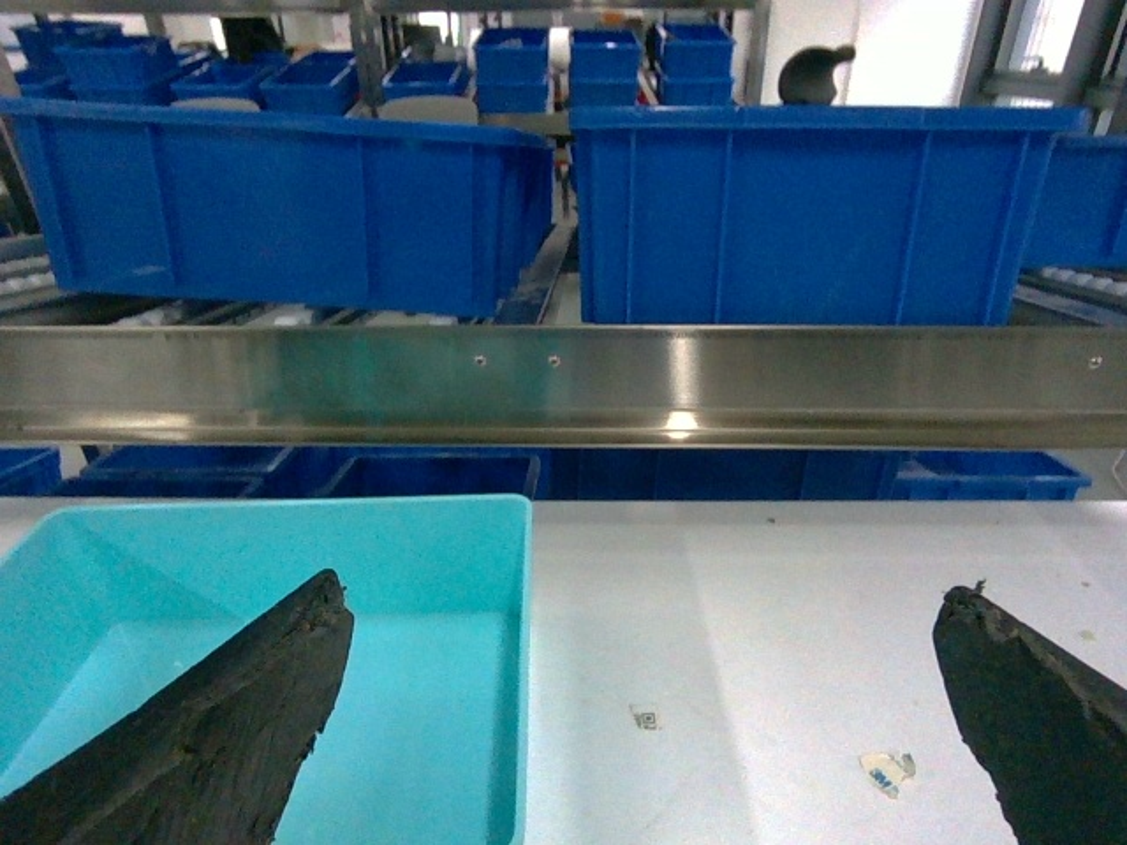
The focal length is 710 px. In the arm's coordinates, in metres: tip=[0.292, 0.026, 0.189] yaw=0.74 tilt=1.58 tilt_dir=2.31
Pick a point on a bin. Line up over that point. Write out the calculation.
Bin: pixel (423, 652)
Spot straight below the gripper: below the picture
Error right in the picture ≈ -0.121 m
Error up in the picture ≈ 0.259 m
Picture right, in the arm's axes = (cos(yaw), sin(yaw)) = (cos(0.74), sin(0.74)) = (0.738, 0.674)
Picture up, in the arm's axes = (-sin(yaw), cos(yaw)) = (-0.674, 0.738)
Move = error right × picture right + error up × picture up = -0.121 × (0.738, 0.674) + 0.259 × (-0.674, 0.738) = (-0.264, 0.110) m
Target = tip + move = (0.292, 0.026) + (-0.264, 0.110) = (0.028, 0.136) m
Length of the move = √((-0.264)² + 0.110²) = 0.286 m
Lined up already (within 0.02 m)? 0.286 ≥ 0.02, so no
